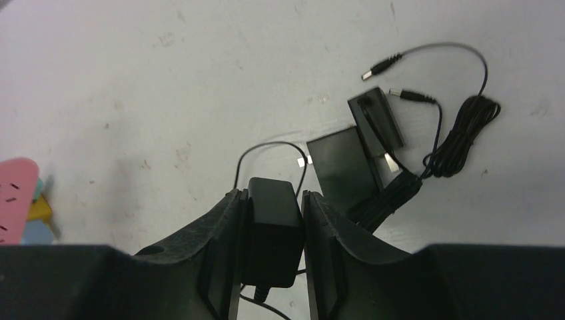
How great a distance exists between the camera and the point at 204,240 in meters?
0.080

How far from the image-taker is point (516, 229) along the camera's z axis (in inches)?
8.10

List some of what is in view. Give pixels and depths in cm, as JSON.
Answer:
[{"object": "smaller black adapter block", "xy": [376, 119], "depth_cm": 21.3}, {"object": "flat black plastic power adapter", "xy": [336, 167], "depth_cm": 23.1}, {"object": "black plug", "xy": [272, 230], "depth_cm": 12.2}, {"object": "scuffed white table", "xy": [166, 74], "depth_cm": 35.3}]

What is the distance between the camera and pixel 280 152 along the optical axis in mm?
288

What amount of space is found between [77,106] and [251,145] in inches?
12.69

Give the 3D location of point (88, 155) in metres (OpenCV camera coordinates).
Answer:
(-0.292, -0.006, 0.435)

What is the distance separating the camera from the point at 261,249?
0.124 meters

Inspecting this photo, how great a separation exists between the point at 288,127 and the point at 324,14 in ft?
0.352

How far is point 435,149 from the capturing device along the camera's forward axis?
22.3 centimetres

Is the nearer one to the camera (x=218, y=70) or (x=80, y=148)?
(x=218, y=70)

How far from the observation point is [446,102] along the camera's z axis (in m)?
0.222

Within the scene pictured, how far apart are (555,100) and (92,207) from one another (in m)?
0.543

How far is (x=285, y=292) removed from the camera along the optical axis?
0.293 m

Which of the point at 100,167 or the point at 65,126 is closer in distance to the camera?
the point at 100,167

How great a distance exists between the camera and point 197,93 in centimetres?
33.3

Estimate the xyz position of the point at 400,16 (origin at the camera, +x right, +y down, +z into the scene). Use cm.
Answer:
(9.8, -11.6, 23.3)

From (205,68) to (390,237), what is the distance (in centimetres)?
25.9

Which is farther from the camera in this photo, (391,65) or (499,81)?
(391,65)
